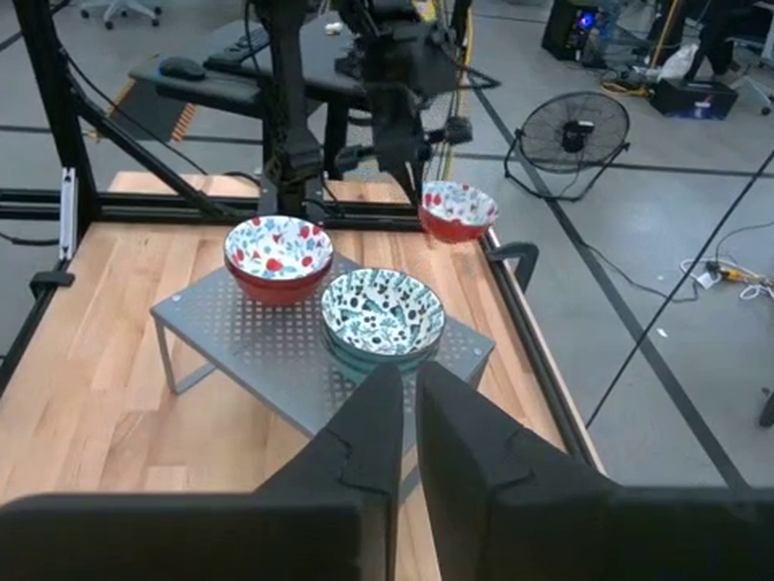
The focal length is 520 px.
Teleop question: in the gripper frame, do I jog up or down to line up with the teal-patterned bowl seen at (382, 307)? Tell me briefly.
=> The gripper should go down.
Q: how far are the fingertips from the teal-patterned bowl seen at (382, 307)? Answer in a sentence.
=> The straight-line distance between the gripper tips and the teal-patterned bowl seen at (382, 307) is 15.6 in.
